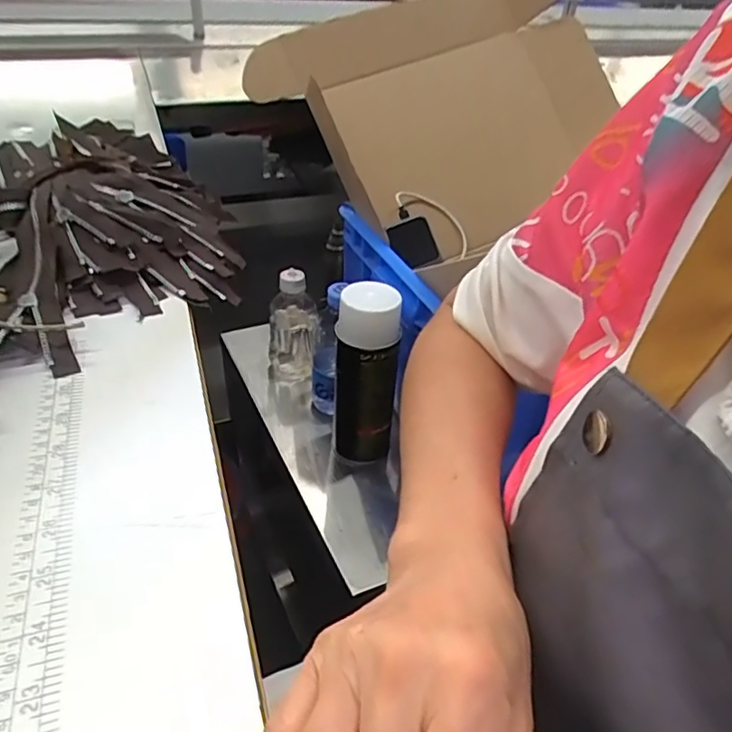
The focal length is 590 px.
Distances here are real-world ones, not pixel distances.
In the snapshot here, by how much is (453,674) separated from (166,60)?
3.323 feet

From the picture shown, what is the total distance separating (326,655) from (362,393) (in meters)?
0.426

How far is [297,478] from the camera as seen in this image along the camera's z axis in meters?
0.662

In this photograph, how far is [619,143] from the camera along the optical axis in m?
0.268

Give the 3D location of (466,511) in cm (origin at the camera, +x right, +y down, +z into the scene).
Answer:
(4.2, 6.1, 24.6)

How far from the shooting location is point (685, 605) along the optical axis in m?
0.160

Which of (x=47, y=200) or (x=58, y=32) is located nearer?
(x=47, y=200)

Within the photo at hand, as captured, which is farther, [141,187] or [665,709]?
[141,187]

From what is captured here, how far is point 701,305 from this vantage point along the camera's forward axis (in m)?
0.191

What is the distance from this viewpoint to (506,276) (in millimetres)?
324

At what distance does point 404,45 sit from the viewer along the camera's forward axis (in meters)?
0.789

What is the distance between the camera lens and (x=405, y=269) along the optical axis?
2.033ft

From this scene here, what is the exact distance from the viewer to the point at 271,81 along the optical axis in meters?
0.745

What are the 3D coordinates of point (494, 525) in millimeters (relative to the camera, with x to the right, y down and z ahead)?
(52, 65, 240)

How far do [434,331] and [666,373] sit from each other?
0.195 m

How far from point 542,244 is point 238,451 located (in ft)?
2.707

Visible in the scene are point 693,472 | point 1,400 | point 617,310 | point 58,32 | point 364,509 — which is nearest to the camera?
point 693,472

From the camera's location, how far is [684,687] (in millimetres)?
158

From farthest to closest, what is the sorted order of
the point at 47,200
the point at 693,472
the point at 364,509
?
the point at 364,509, the point at 47,200, the point at 693,472

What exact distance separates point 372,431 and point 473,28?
0.619 m

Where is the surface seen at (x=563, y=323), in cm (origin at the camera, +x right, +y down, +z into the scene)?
(9.9, -2.2, 29.7)

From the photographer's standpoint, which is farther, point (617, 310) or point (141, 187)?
point (141, 187)

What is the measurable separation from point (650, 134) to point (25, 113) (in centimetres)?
129.5
